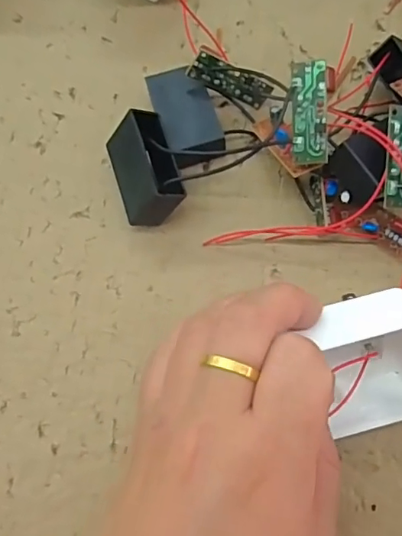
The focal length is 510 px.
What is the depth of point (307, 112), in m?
0.226
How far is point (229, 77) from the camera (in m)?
0.259
